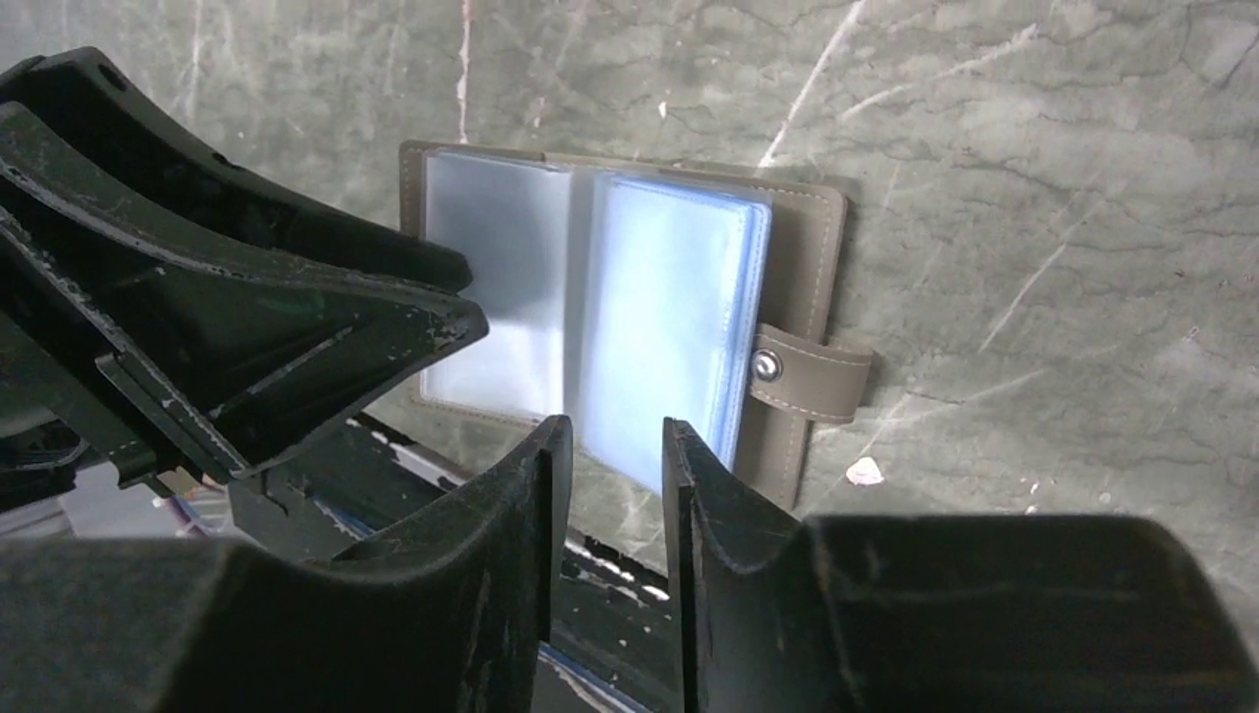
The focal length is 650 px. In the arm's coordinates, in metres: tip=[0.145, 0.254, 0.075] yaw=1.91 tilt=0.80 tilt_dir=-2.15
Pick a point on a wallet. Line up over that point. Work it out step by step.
Wallet: at (605, 296)
Going straight down, the gripper lands at: (714, 377)
Error right in the image ≈ -0.043 m
Error up in the image ≈ 0.019 m
Image right, in the arm's axes = (cos(yaw), sin(yaw)) = (cos(1.91), sin(1.91)) = (-0.333, 0.943)
Image up, in the arm's axes = (-sin(yaw), cos(yaw)) = (-0.943, -0.333)
Move = error right · image right + error up · image up = -0.043 · (-0.333, 0.943) + 0.019 · (-0.943, -0.333) = (-0.004, -0.047) m
Target = tip + move = (0.145, 0.254) + (-0.004, -0.047) = (0.141, 0.207) m
Length of the move = √((-0.004)² + (-0.047)²) = 0.047 m
Lined up already (within 0.02 m)? 0.047 ≥ 0.02, so no
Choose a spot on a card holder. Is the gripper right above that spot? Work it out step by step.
Card holder: at (811, 370)
Going straight down, the gripper lands at: (714, 377)
Error right in the image ≈ 0.027 m
Error up in the image ≈ 0.005 m
Image right, in the arm's axes = (cos(yaw), sin(yaw)) = (cos(1.91), sin(1.91)) = (-0.333, 0.943)
Image up, in the arm's axes = (-sin(yaw), cos(yaw)) = (-0.943, -0.333)
Move = error right · image right + error up · image up = 0.027 · (-0.333, 0.943) + 0.005 · (-0.943, -0.333) = (-0.014, 0.024) m
Target = tip + move = (0.145, 0.254) + (-0.014, 0.024) = (0.131, 0.278) m
Length of the move = √((-0.014)² + 0.024²) = 0.028 m
Lined up (within 0.02 m)? 0.028 ≥ 0.02, so no
